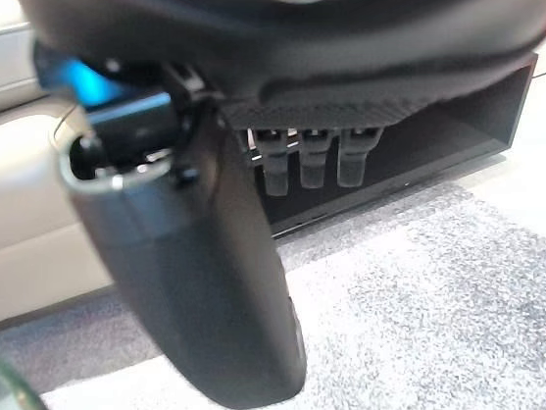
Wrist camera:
Input: How far is the spot at [248, 260] from where the picture was taken in centimeters?
Output: The spot at [248, 260] has a depth from the camera of 7 cm.
Input: Please give distance of the spot at [248, 260] from the spot at [44, 164]. Give it in centimeters.
Output: Measured point to point, the spot at [248, 260] and the spot at [44, 164] are 43 cm apart.
Input: Could you figure out which of the spot at [382, 331] and the spot at [338, 214] is farther away?
Output: Of the two, the spot at [382, 331] and the spot at [338, 214], the farther is the spot at [338, 214].
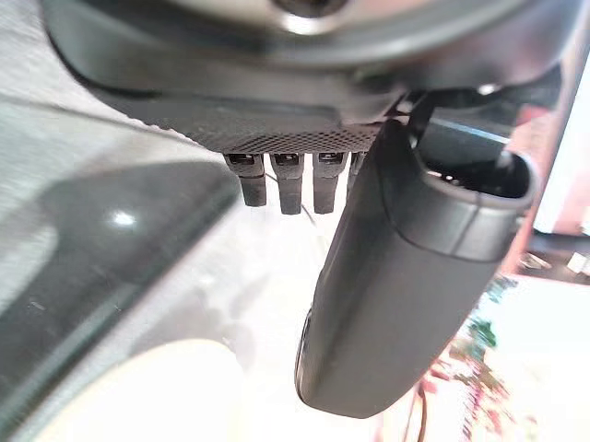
Input: How far is the spot at [192, 309] from where the picture was taken in centimeters?
Output: The spot at [192, 309] has a depth from the camera of 27 cm.
Input: Please give distance of the spot at [192, 309] from the spot at [426, 334]. Give it in centimeters.
Output: Measured point to point, the spot at [192, 309] and the spot at [426, 334] are 25 cm apart.
Input: Could you figure out which of the spot at [426, 334] and the spot at [477, 36] is farther away?
Output: Of the two, the spot at [426, 334] and the spot at [477, 36], the farther is the spot at [426, 334].
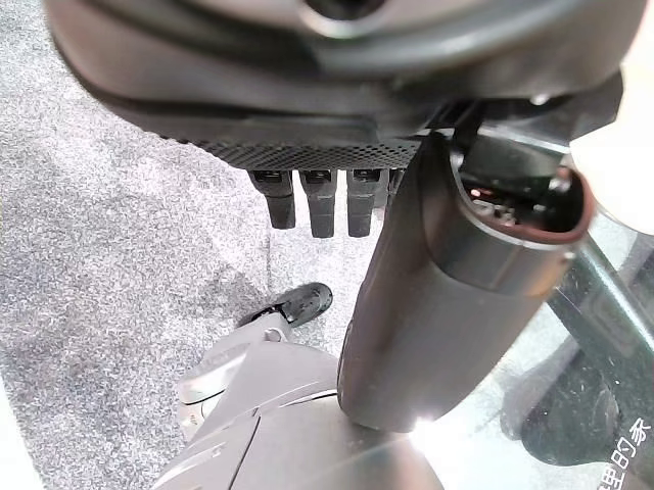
Input: How far is the spot at [84, 173] from where the picture was taken in centimeters?
Output: The spot at [84, 173] has a depth from the camera of 56 cm.
Input: Please give distance of the spot at [76, 214] from the spot at [200, 210]. Give it in centimeters.
Output: Measured point to point, the spot at [76, 214] and the spot at [200, 210] are 21 cm apart.
